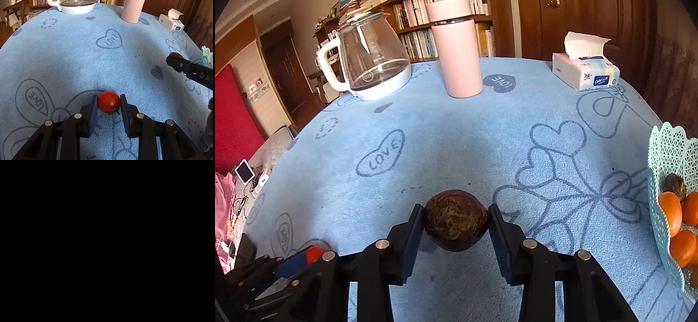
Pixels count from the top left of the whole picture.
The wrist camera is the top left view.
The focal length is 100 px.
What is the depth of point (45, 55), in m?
0.15
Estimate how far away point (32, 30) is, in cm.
19.1
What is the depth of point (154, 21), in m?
0.39
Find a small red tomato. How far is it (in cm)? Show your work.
Position in the image: (109, 101)
Edges: (108, 90), (109, 114)
Size in the image = √((109 − 108)² + (114 − 90)²) = 24 px
Actual size ≈ 2.8 cm
Depth = focal length × actual size ÷ size in the image = 100 × 2.8 ÷ 24 = 11.7 cm
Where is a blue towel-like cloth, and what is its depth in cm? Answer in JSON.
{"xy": [77, 55], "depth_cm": 16.9}
